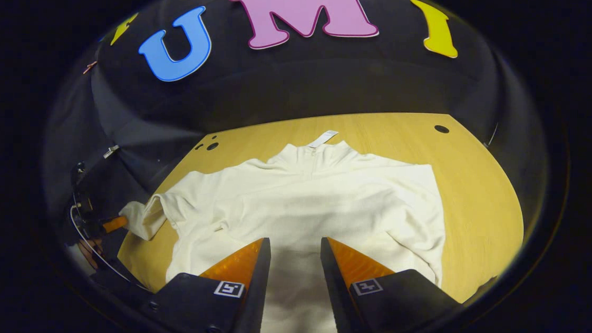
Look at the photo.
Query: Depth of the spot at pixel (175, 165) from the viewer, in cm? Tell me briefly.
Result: About 69.6 centimeters from the camera.
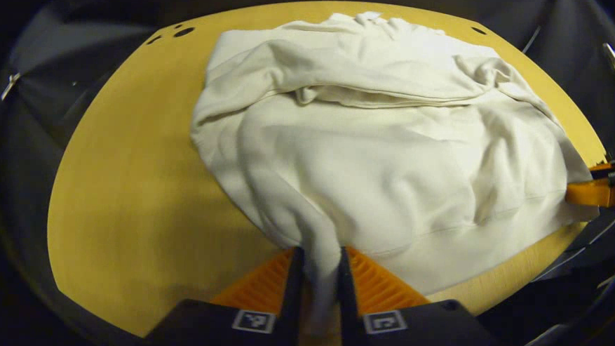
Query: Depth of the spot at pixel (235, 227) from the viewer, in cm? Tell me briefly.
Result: About 15.3 centimeters from the camera.
